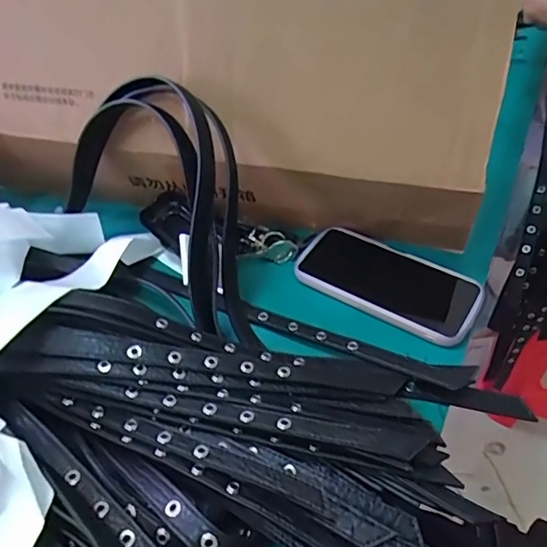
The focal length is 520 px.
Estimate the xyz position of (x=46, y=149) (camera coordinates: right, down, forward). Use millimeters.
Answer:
(-244, -133, 560)

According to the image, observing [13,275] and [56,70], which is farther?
[56,70]

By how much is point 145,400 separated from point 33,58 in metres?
0.37

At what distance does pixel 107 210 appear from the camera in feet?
2.05

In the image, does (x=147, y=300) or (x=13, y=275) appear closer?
(x=13, y=275)

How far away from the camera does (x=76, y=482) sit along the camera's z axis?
0.35 m

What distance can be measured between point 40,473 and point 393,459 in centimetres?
22.9

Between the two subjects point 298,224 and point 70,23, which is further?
point 298,224

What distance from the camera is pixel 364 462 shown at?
1.168 feet

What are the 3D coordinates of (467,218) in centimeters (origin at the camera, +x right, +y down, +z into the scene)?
(18.1, -5.1, 48.3)

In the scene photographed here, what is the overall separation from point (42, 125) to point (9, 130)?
1.79 inches

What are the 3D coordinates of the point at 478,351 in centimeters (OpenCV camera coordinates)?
(52.4, 20.0, 133.1)

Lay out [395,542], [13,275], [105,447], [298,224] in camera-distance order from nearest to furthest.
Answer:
[395,542], [105,447], [13,275], [298,224]

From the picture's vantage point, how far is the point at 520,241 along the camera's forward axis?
77.3cm

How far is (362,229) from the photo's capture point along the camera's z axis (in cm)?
54.9

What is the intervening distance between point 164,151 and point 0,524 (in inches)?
13.26

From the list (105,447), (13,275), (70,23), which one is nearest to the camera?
(105,447)

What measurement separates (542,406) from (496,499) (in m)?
0.22

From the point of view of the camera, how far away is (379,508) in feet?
1.13

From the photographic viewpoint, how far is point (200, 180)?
0.45 metres

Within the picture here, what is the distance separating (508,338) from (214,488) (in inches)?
27.91

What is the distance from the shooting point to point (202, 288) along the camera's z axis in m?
0.45

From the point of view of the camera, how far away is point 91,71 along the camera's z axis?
505 mm
